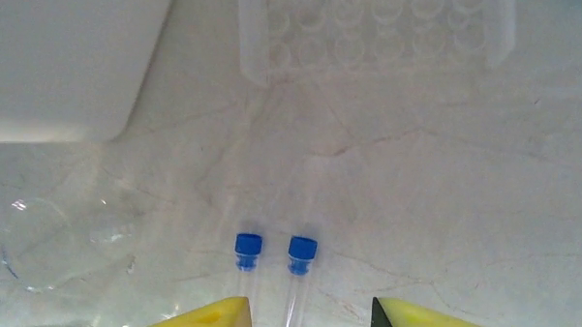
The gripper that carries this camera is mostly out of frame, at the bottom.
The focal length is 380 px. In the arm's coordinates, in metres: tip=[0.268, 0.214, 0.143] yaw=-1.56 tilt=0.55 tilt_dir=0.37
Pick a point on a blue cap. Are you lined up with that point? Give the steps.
Blue cap: at (302, 249)
Going straight down, the gripper lands at: (357, 245)
Gap right in the picture ≈ -0.029 m
Gap up in the picture ≈ -0.002 m
Picture right, in the arm's axes = (cos(yaw), sin(yaw)) = (cos(-1.56), sin(-1.56)) = (0.011, -1.000)
Picture up, in the arm's axes = (-sin(yaw), cos(yaw)) = (1.000, 0.011)
Move = gap right · picture right + gap up · picture up = -0.029 · (0.011, -1.000) + (-0.002) · (1.000, 0.011) = (-0.002, 0.029) m
Goal = tip + move = (0.268, 0.214) + (-0.002, 0.029) = (0.266, 0.243) m
Distance to move = √((-0.002)² + 0.029²) = 0.029 m
Lined up (within 0.02 m)? 0.029 ≥ 0.02, so no
